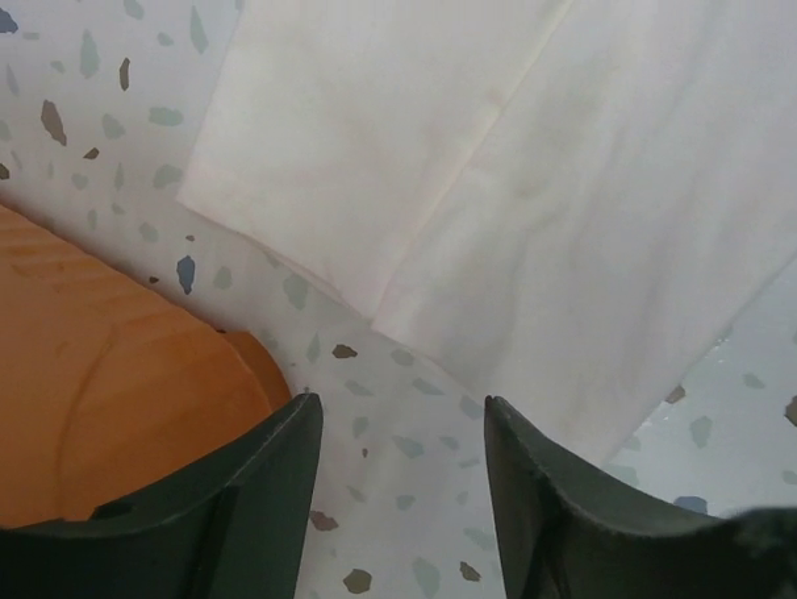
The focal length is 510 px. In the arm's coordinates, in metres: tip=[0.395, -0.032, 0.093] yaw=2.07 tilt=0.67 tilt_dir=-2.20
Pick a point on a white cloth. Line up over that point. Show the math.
White cloth: at (655, 167)
Going straight down, the gripper lands at: (467, 334)
Error right in the image ≈ 0.068 m
Error up in the image ≈ 0.069 m
Image right, in the arm's axes = (cos(yaw), sin(yaw)) = (cos(2.07), sin(2.07)) = (-0.479, 0.878)
Image up, in the arm's axes = (-sin(yaw), cos(yaw)) = (-0.878, -0.479)
Move = error right · image right + error up · image up = 0.068 · (-0.479, 0.878) + 0.069 · (-0.878, -0.479) = (-0.093, 0.027) m
Target = tip + move = (0.395, -0.032) + (-0.093, 0.027) = (0.302, -0.005) m
Length of the move = √((-0.093)² + 0.027²) = 0.097 m
Lined up already (within 0.02 m)? 0.097 ≥ 0.02, so no
